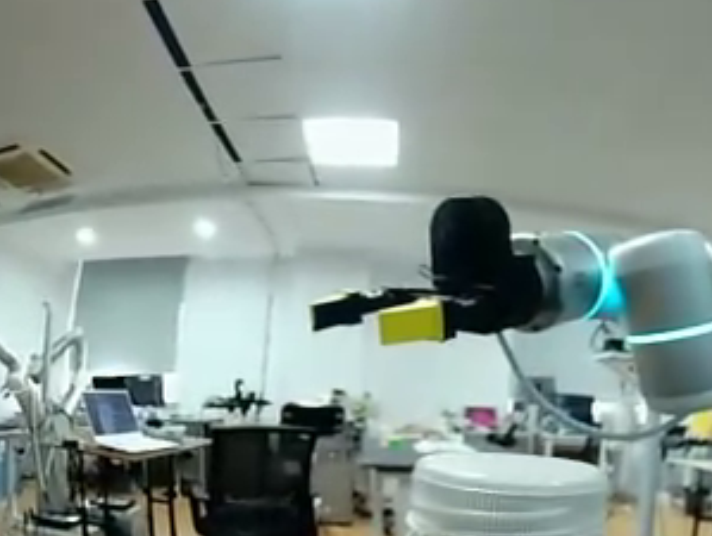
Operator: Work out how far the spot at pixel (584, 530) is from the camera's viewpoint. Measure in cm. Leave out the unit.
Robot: 6.8
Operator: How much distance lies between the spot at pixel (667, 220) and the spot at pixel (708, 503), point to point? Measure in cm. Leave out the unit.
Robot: 234.8
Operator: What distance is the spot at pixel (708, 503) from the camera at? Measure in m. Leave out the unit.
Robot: 2.992
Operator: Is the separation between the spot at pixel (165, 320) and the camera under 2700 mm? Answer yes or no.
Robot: no
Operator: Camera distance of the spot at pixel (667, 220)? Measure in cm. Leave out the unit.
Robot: 318.6
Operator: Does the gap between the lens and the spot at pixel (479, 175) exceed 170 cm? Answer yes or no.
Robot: yes
